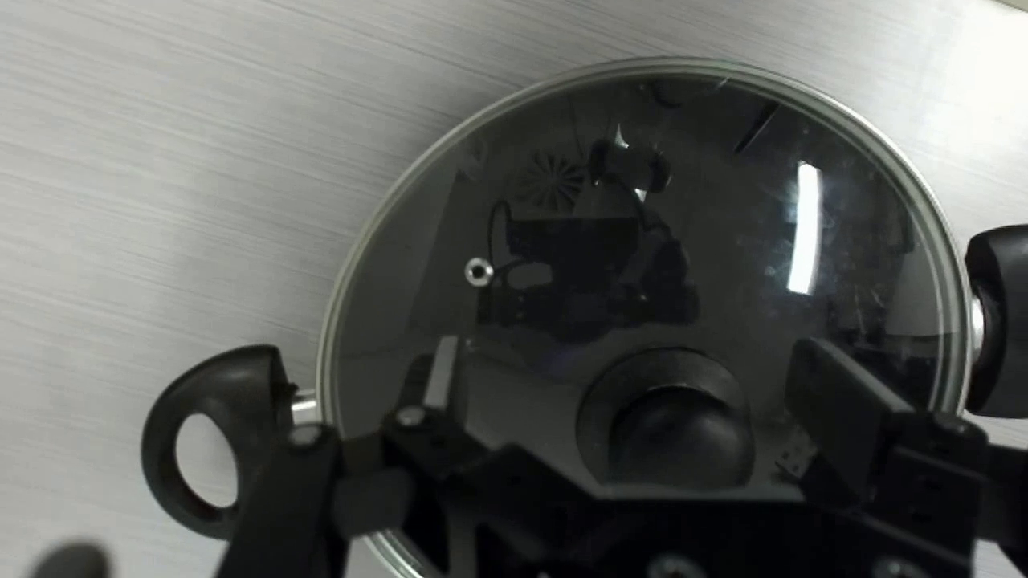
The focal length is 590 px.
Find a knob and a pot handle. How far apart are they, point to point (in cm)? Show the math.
Knob: at (683, 441), depth ≈ 17.2 cm
Pot handle: at (240, 433), depth ≈ 22.4 cm
Gap in the image plane ≈ 15.4 cm
Depth gap = 22.4 - 17.2 = 5.2 cm
Total distance = √(gap in the image plane² + depth gap²) = √(15.4² + 5.2²) = 16.3 cm
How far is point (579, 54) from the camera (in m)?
0.312
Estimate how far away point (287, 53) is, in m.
0.310
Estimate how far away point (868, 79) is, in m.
0.317
